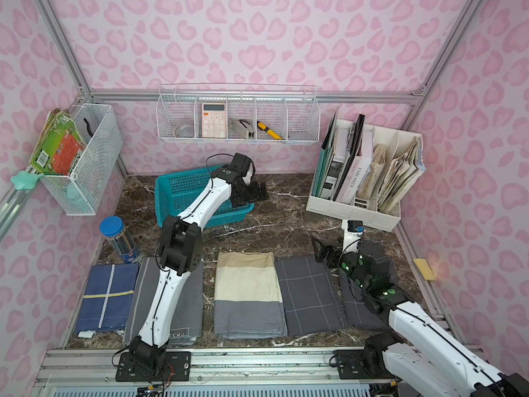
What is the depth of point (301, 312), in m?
0.831
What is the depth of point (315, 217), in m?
1.077
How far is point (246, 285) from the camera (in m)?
0.893
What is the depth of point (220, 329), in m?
0.797
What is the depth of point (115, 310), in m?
0.845
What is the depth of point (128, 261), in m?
0.942
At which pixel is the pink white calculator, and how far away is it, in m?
(213, 126), 0.968 m
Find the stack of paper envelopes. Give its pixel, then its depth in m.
(398, 176), 0.939 m
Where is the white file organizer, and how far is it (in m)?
(364, 172), 0.949 m
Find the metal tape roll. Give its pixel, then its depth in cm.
(186, 132), 98.7 cm
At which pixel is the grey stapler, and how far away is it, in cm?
(245, 131), 91.0 cm
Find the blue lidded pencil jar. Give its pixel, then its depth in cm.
(112, 228), 80.7 cm
